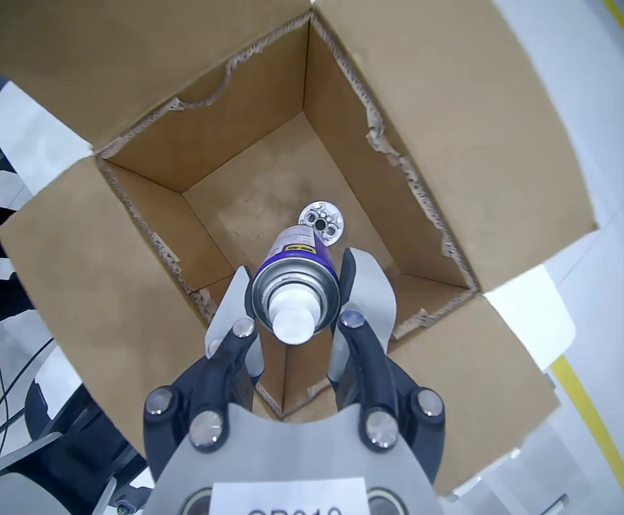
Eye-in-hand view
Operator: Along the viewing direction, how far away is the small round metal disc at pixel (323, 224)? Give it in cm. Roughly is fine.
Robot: ~31 cm
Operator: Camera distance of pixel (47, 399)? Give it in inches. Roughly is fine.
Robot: ~26 in
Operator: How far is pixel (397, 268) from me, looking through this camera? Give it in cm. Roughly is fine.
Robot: ~37 cm
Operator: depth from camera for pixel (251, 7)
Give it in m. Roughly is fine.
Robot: ~0.19 m
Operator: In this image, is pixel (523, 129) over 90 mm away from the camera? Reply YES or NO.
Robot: YES
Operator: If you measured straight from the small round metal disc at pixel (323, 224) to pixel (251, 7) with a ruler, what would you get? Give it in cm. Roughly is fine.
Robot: ~22 cm
